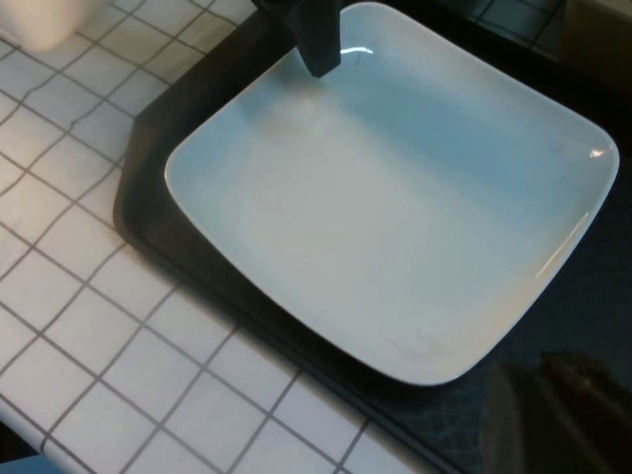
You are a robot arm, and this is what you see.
I'm trying to tell which is farther from the camera, pixel [395, 27] or pixel [26, 439].
A: pixel [395, 27]
B: pixel [26, 439]
=> A
At what distance from the camera does pixel [32, 100] appear?
A: 23.5cm
B: 89.7cm
C: 45.9cm
D: 175.4cm
=> C
pixel [194, 75] further than 90cm from cam
A: No
B: Yes
=> A
Tell me how far into the scene pixel [393, 125] sits, measured from the camera.
A: 45.3cm
B: 84.8cm
=> A
I need the actual distance from pixel [32, 100] to pixel [194, 75], not the on-screen one.
A: 13.4cm
B: 19.0cm
=> A
